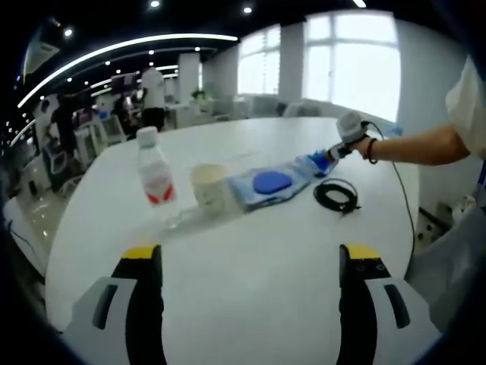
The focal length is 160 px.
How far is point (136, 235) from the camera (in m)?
0.230
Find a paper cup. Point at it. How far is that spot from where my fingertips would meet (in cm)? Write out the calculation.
Where the fingertips would meet: at (246, 240), depth ≈ 12.4 cm
Paper cup: at (208, 182), depth ≈ 26.3 cm
Ahead = object depth - fingertip depth = 26.3 - 12.4 = 13.9 cm
Right of the fingertips ≈ -6.6 cm
Down from the fingertips ≈ -4.4 cm
Distance = √(ahead² + right² + down²) = √(13.9² + (-6.6)² + (-4.4)²) = 16.0 cm
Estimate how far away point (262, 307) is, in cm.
15.1
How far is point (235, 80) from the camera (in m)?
4.103
